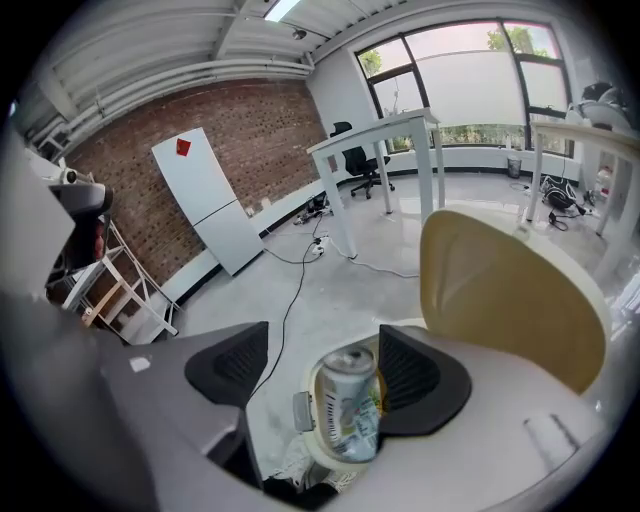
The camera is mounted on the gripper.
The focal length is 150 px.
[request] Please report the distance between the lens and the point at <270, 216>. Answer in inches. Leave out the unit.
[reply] 90.5
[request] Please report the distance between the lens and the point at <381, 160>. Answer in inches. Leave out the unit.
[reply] 44.6
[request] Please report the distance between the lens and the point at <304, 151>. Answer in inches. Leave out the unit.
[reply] 98.0
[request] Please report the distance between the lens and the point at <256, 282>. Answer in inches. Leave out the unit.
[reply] 49.7
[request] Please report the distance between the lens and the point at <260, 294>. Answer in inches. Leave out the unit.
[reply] 43.6
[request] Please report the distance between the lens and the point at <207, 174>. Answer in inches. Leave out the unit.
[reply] 43.5
